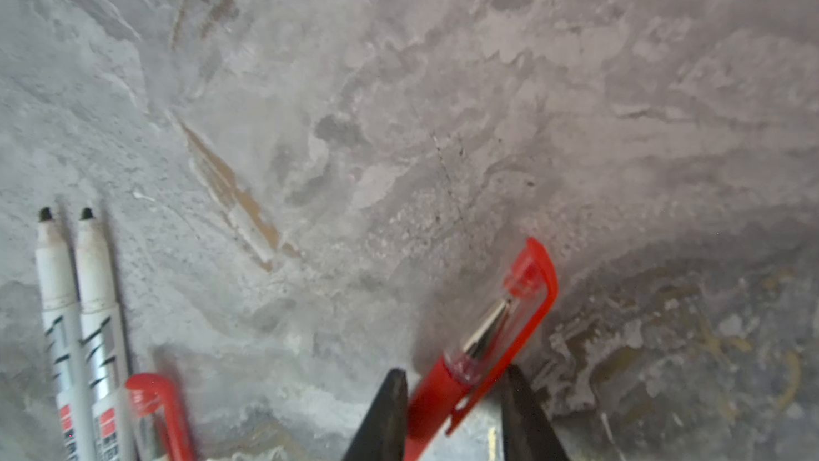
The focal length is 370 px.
The red cap at [527, 287] lies at roughly ninety-two millimetres from the camera.
The capped red pen at [464, 380] lies at roughly ninety-four millimetres from the camera.
Aiming the tool tip at the red cap at [527, 287] without moving forward requires seventeen millimetres to the right and twenty-four millimetres up.
To point right at the capped red pen at [464, 380], I need to shift one millimetre to the right and three millimetres up.
